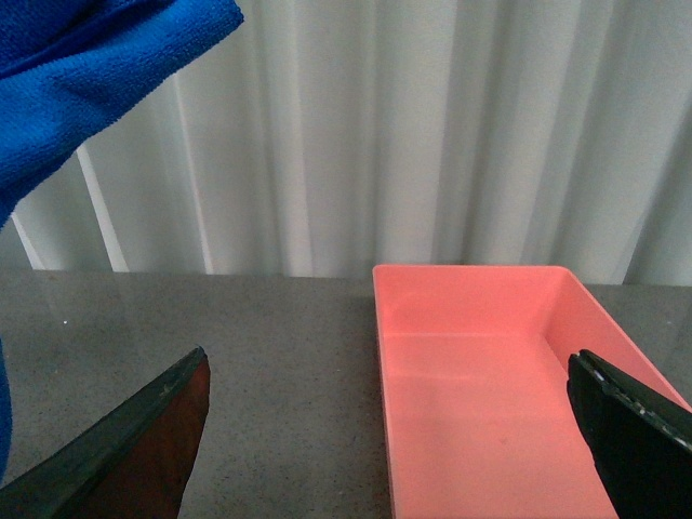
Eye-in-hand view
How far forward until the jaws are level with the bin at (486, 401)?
26.1 cm
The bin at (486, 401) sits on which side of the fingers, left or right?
right
